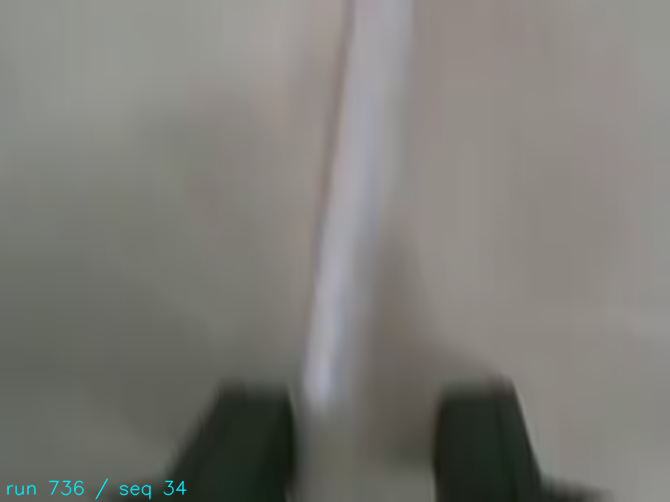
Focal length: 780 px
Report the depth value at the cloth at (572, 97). About 17.2 centimetres.
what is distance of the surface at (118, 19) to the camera About 16.4 centimetres.
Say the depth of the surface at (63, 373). About 16.8 centimetres.
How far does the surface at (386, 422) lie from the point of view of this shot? About 17.4 centimetres.
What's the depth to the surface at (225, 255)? About 17.0 centimetres.
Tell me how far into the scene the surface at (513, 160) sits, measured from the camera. About 17.2 centimetres.
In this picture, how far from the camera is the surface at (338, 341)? About 17.1 centimetres.
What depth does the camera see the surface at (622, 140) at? About 17.4 centimetres.
